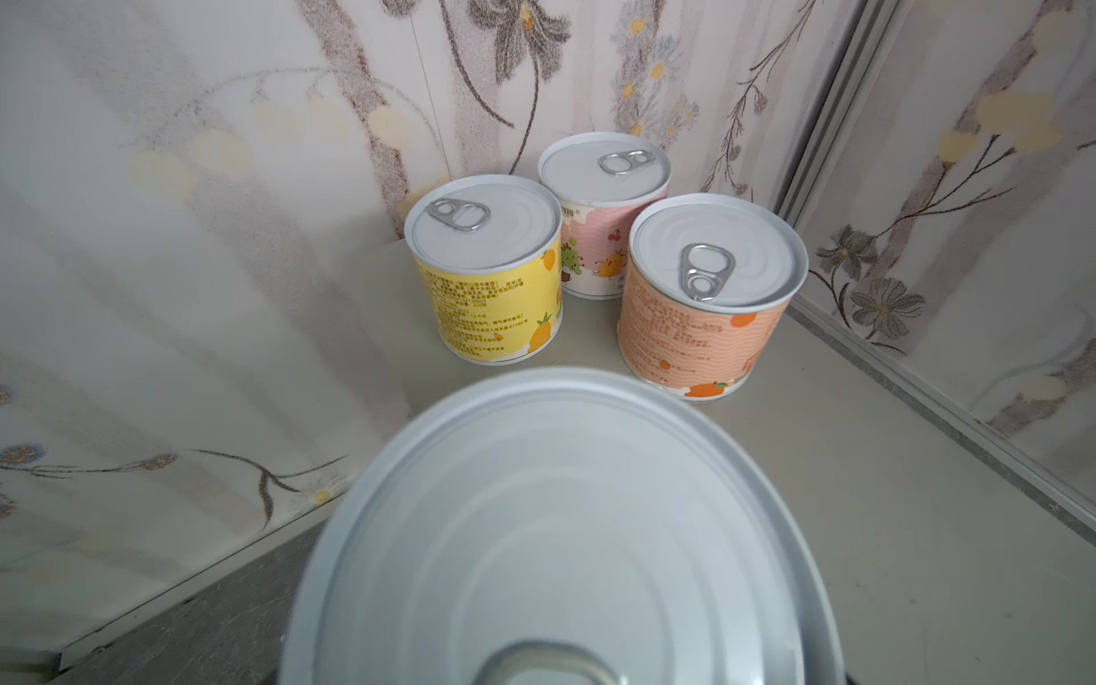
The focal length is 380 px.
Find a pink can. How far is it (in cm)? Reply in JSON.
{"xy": [717, 274], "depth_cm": 15.8}
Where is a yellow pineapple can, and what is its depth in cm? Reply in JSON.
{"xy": [481, 229], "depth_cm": 18.3}
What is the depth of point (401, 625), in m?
0.067
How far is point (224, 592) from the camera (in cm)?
45.5
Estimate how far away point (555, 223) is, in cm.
18.4
